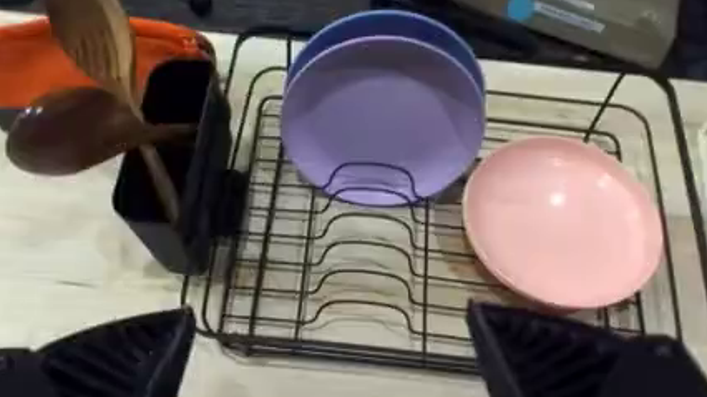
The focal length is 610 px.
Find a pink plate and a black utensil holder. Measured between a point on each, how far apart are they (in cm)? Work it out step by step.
Pink plate: pixel (560, 213), depth ≈ 56.5 cm
Black utensil holder: pixel (185, 100), depth ≈ 53.1 cm
Gap across the image ≈ 35.4 cm
Depth gap = 56.5 − 53.1 = 3.4 cm
Distance = √(gap across the image² + depth gap²) = √(35.4² + 3.4²) = 35.6 cm
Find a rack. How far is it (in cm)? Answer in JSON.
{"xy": [339, 283], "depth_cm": 55.5}
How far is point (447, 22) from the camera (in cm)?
188.4
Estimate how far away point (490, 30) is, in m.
1.908
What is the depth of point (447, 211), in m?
0.593
